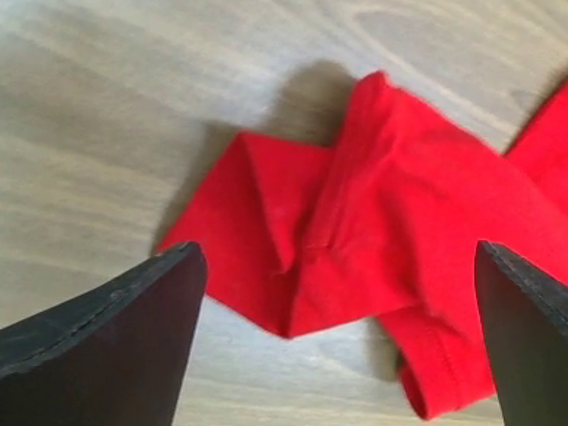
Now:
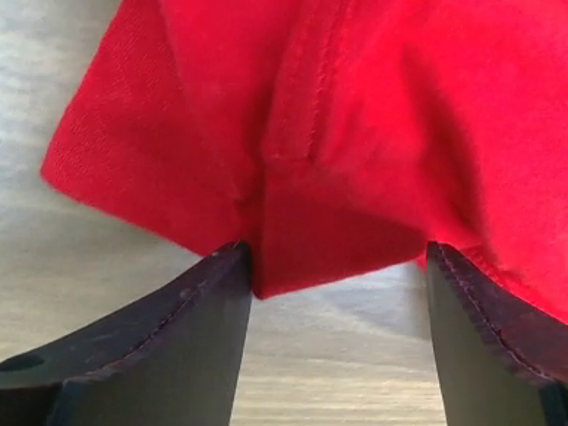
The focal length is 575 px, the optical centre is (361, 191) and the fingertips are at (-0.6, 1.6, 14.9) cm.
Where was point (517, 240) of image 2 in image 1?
[440, 296]
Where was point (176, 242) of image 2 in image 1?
[229, 303]
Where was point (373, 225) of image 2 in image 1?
[357, 288]
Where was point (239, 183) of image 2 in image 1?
[285, 263]
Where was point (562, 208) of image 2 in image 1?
[468, 278]
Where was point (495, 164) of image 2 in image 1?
[428, 251]
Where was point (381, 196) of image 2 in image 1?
[362, 270]
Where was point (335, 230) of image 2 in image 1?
[332, 292]
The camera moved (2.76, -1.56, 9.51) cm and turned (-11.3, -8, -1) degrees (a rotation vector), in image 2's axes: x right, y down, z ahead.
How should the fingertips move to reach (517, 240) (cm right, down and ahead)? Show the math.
Match in image 1: (440, 296)
Lens distortion: small
With the camera's turn undone = (440, 296) rotated by (11.3, 8, 1) degrees = (521, 185)
Parallax in y = 185 - 240 = -55 px
Pixels from centre = 185 - 191 = -6 px
Depth = (focal length · move down - pixels from centre · move ahead) / parallax = (575 · (-1.56) - (-6) · 9.51) / (-55) = (-897 - (-57.06)) / (-55) = -839.94 / (-55) = 15.3 cm
Right of the camera = (x - centre x) · depth / focal length = (517 - 361) · 15.3 / 575 = 4.2 cm
Down from the camera = (y - centre y) · depth / focal length = (240 - 191) · 15.3 / 575 = 1.3 cm
Offset = (right, down, depth) - fingertips = (4.2, 1.3, 15.3) - (-0.6, 1.6, 14.9) = (4.8, -0.3, 0.4) cm
Is that point where the fingertips would close? maybe
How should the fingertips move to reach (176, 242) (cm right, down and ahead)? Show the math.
Match in image 1: (229, 303)
Lens distortion: small
With the camera's turn undone = (229, 303) rotated by (11.3, 8, 1) degrees = (312, 185)
Parallax in x = 312 - 176 = 136 px
Pixels from centre = 312 - 361 = -49 px
Depth = (focal length · move right - pixels from centre · move ahead) / parallax = (575 · 2.76 - (-49) · 9.51) / 136 = (1587 - (-465.99)) / 136 = 2052.99 / 136 = 15.1 cm
Right of the camera = (x - centre x) · depth / focal length = (176 - 361) · 15.1 / 575 = -4.9 cm
Down from the camera = (y - centre y) · depth / focal length = (242 - 191) · 15.1 / 575 = 1.3 cm
Offset = (right, down, depth) - fingertips = (-4.9, 1.3, 15.1) - (-0.6, 1.6, 14.9) = (-4.3, -0.3, 0.2) cm
Is that point where the fingertips would close? maybe
